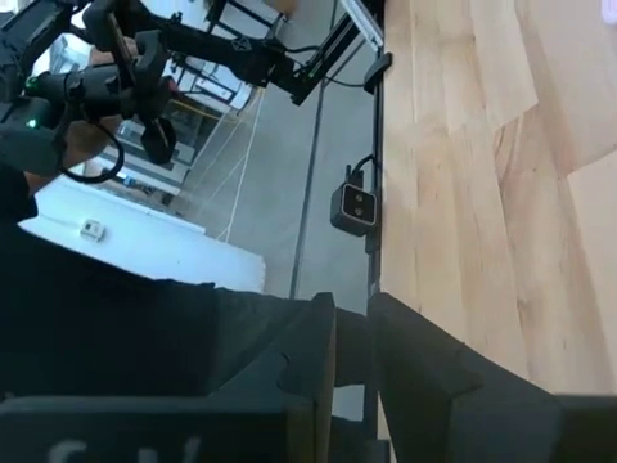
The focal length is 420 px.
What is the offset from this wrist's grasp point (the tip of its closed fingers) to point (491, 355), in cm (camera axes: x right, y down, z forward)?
(11.4, 6.7, 17.4)

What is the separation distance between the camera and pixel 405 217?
0.43 meters

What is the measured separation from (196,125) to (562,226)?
540.9 centimetres

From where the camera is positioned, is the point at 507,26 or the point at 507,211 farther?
the point at 507,26

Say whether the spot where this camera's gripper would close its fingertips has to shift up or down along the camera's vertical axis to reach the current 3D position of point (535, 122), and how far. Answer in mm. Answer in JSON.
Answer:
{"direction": "up", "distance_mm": 105}

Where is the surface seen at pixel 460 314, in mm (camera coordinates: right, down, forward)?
(118, 65, 319)

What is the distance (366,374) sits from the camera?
39.0cm

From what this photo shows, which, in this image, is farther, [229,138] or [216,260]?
[229,138]

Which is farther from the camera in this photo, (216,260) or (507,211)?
(216,260)

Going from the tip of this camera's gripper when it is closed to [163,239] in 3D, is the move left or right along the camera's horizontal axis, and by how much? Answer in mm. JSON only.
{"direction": "left", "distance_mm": 994}

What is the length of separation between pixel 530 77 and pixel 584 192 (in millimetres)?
130

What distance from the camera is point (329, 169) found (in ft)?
9.30

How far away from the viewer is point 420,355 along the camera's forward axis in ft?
0.23

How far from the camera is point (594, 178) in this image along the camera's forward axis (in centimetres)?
26.3

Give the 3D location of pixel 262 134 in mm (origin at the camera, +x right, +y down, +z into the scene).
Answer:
(-514, -1095, 4727)

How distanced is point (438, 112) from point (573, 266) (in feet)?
0.80

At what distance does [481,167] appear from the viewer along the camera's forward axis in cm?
35.7

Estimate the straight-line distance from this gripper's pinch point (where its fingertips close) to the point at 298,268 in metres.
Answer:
2.60

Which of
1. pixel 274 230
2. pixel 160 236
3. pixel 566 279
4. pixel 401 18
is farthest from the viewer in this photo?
pixel 274 230

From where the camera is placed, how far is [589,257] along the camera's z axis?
0.813 feet

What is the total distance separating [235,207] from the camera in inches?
175.45

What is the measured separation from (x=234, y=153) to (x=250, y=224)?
1577mm

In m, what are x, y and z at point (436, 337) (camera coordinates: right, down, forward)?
(0.024, 0.020, 0.077)

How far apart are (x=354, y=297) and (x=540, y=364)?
1788 mm

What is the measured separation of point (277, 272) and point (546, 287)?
277.0cm

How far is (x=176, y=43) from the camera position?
73.7 centimetres

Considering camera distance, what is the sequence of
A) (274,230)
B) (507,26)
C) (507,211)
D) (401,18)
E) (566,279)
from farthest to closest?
(274,230) → (401,18) → (507,26) → (507,211) → (566,279)
